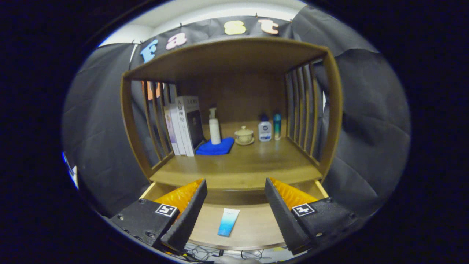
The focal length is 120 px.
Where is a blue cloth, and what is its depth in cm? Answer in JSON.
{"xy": [215, 147], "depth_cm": 47.3}
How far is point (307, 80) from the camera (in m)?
0.286
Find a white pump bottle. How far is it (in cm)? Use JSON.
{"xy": [214, 126], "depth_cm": 51.9}
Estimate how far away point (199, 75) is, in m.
0.428
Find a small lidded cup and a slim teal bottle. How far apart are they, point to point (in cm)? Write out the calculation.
Small lidded cup: pixel (244, 135), depth: about 49.7 cm
Slim teal bottle: pixel (277, 126), depth: about 53.4 cm
Difference in the image plane: about 16.6 cm
Depth difference = 53.4 - 49.7 = 3.7 cm
Straight-line distance = sqrt(difference in the image plane^2 + depth difference^2) = sqrt(16.6^2 + 3.7^2) = 17.0 cm
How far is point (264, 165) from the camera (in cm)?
34.4
